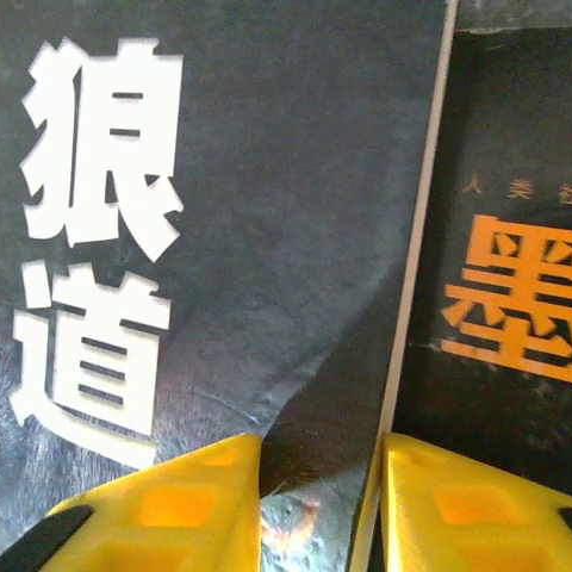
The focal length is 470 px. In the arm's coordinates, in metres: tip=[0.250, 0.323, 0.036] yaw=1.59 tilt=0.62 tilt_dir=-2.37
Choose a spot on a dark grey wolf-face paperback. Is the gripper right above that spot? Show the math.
Dark grey wolf-face paperback: pixel (212, 215)
Spot straight below the gripper: (326, 457)
Gap right in the picture ≈ -0.022 m
Gap up in the picture ≈ 0.048 m
Picture right, in the arm's axes = (cos(yaw), sin(yaw)) = (cos(1.59), sin(1.59)) = (-0.019, 1.000)
Picture up, in the arm's axes = (-sin(yaw), cos(yaw)) = (-1.000, -0.019)
Move = gap right × picture right + gap up × picture up = -0.022 × (-0.019, 1.000) + 0.048 × (-1.000, -0.019) = (-0.048, -0.023) m
New position = tip + move = (0.250, 0.323) + (-0.048, -0.023) = (0.202, 0.300) m
Length of the move = √((-0.048)² + (-0.023)²) = 0.053 m
Lined up (within 0.02 m)? 0.053 ≥ 0.02, so no
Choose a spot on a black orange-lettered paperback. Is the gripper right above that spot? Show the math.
Black orange-lettered paperback: pixel (558, 311)
Spot straight below the gripper: (326, 457)
Gap right in the picture ≈ 0.042 m
Gap up in the picture ≈ 0.029 m
Picture right, in the arm's axes = (cos(yaw), sin(yaw)) = (cos(1.59), sin(1.59)) = (-0.019, 1.000)
Picture up, in the arm's axes = (-sin(yaw), cos(yaw)) = (-1.000, -0.019)
Move = gap right × picture right + gap up × picture up = 0.042 × (-0.019, 1.000) + 0.029 × (-1.000, -0.019) = (-0.030, 0.041) m
New position = tip + move = (0.250, 0.323) + (-0.030, 0.041) = (0.220, 0.364) m
Length of the move = √((-0.030)² + 0.041²) = 0.051 m
Lined up (within 0.02 m)? 0.051 ≥ 0.02, so no
